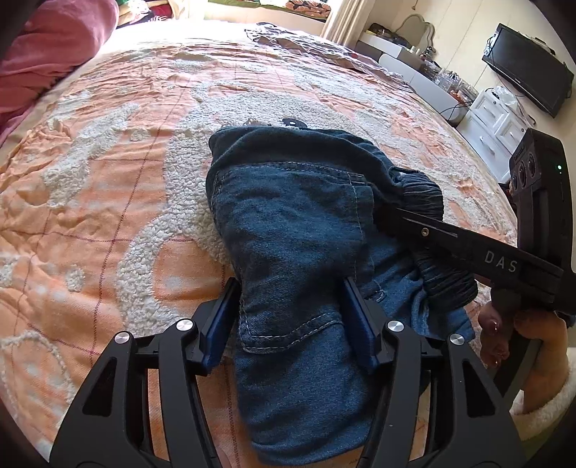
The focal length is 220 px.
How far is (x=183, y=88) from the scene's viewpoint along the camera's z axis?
24.7cm

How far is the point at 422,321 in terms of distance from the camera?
106 mm

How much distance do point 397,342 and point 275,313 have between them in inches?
1.79

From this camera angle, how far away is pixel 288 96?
292mm

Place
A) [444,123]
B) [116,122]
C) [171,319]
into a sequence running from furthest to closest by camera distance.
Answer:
[444,123] → [116,122] → [171,319]

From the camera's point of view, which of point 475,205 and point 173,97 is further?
point 475,205

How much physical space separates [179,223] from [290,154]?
0.085 m

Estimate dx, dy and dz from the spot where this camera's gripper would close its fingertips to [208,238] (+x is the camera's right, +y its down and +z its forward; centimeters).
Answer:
(-5.0, -2.9, 0.5)

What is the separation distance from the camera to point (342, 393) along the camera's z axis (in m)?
0.064

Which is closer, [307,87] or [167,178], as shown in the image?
[167,178]

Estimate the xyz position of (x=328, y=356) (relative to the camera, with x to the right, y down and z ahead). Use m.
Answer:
(0.016, 0.049, 0.075)

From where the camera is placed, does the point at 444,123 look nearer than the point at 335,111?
No

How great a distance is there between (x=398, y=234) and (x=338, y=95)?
1.141 ft

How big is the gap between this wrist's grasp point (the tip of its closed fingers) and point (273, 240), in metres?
0.050

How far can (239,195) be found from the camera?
10.5cm

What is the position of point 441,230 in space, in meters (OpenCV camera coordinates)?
(0.091, 0.001, 0.108)

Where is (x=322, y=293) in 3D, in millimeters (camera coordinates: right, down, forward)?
(15, 27, 91)

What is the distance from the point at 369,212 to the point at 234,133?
0.096 meters

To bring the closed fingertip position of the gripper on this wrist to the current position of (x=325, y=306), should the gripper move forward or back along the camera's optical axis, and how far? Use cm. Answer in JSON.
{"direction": "back", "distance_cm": 4.1}

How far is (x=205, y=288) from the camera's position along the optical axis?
0.117 m

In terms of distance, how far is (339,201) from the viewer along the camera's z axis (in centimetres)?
11.9

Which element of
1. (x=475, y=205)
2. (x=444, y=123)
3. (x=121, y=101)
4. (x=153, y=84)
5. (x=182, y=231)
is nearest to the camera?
(x=182, y=231)

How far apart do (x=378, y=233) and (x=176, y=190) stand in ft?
0.477

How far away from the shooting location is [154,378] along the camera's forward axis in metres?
0.080

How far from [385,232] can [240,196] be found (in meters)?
0.093

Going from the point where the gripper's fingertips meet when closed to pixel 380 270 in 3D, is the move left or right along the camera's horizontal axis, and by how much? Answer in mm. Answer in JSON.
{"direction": "right", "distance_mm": 57}

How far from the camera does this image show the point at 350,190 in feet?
0.404
